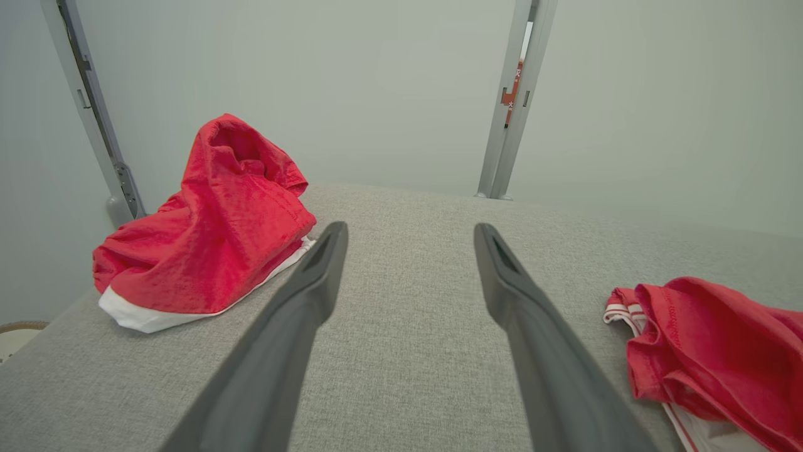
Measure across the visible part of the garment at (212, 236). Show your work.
True size: about 20.3 cm
Edges: (133, 328), (285, 153)
Size in the image = sqrt((285 - 133)^2 + (328 - 153)^2) = 232 px
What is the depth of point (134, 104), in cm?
74.3
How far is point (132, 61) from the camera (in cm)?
69.3
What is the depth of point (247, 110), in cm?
73.9
